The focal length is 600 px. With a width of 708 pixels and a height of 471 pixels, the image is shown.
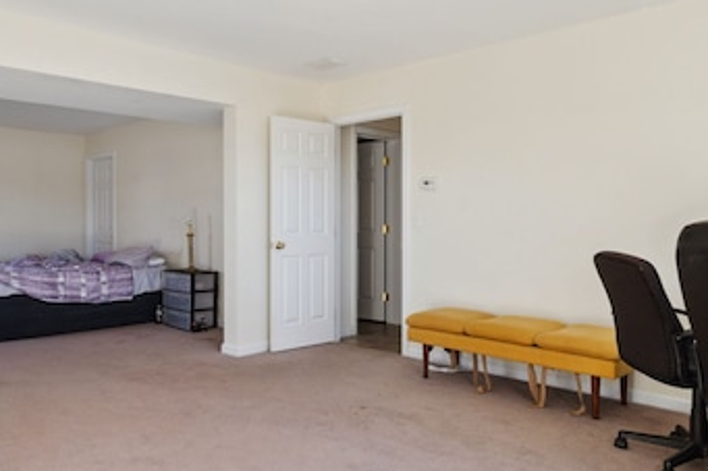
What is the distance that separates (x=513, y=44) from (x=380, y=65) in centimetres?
102

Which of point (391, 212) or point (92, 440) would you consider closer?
point (92, 440)

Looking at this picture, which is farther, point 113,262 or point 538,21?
point 113,262

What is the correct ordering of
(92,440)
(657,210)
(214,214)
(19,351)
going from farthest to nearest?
(214,214) > (19,351) > (657,210) > (92,440)

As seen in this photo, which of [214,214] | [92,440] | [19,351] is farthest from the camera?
[214,214]

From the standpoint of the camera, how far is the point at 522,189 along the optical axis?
4434 mm

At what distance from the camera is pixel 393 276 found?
6839mm

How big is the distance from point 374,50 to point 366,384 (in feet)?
7.91

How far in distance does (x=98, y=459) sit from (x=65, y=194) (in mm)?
6159

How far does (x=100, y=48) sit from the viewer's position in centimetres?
377

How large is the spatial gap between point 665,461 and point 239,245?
124 inches

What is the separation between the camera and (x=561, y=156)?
14.0 feet

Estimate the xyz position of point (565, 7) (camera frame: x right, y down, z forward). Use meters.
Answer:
(1.21, -1.35, 3.79)

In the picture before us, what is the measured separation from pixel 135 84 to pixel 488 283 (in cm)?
292

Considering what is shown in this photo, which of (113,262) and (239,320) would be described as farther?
(113,262)

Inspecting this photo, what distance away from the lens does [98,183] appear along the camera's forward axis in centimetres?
784

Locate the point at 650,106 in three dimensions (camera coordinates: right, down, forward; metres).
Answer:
(1.72, -0.77, 3.93)

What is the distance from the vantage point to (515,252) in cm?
447

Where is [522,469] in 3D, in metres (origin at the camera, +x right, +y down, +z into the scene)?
(0.72, 1.05, 2.88)

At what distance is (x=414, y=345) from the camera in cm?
500

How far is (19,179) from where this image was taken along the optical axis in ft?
24.2

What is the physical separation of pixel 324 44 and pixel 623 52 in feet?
6.12

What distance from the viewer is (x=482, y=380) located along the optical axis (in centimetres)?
432
